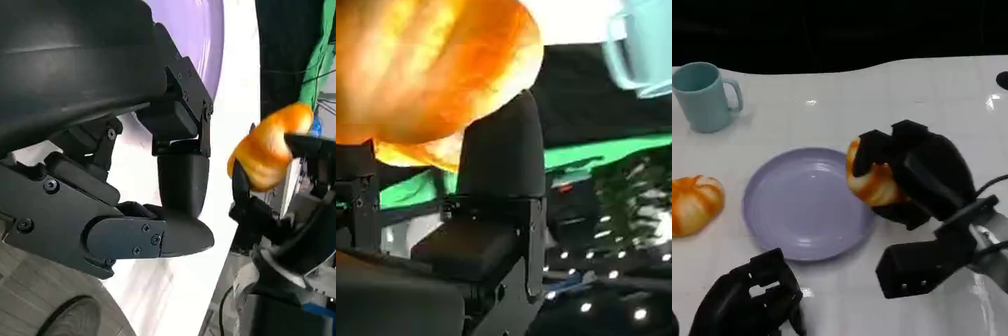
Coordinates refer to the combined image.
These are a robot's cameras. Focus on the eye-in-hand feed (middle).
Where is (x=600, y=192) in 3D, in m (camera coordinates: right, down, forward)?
(0.844, 0.212, 4.334)

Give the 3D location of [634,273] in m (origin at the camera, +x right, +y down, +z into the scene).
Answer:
(1.298, 1.053, 4.910)

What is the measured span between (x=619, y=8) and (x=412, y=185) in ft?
1.475

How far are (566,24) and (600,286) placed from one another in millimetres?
4826

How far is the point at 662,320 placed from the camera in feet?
15.237

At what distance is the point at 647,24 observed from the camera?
411 millimetres

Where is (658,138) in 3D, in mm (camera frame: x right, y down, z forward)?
(331, -62, 1058)

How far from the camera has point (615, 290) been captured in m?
4.920

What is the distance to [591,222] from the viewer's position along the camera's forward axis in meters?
4.247

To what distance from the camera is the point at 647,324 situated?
15.452 feet

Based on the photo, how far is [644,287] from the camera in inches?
189.71

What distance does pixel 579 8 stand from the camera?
17.74 inches

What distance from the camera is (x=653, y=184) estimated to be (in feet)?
13.734

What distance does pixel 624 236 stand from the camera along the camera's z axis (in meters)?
4.329
